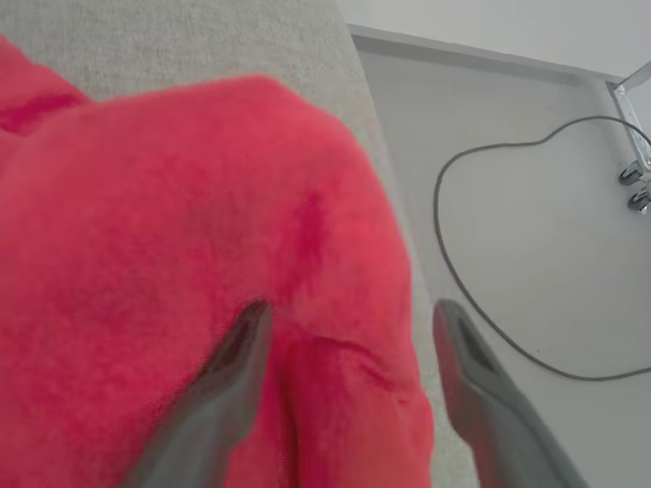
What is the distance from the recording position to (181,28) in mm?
233

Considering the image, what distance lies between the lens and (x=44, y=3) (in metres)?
0.20

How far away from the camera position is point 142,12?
227mm

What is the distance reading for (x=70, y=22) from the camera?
204mm

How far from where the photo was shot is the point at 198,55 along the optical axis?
0.23 meters

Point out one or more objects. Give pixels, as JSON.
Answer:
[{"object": "long grey cable", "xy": [456, 277]}, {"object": "floor", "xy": [548, 190]}]

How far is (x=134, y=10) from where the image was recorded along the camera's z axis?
22.5 cm

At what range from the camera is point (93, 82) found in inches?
7.73
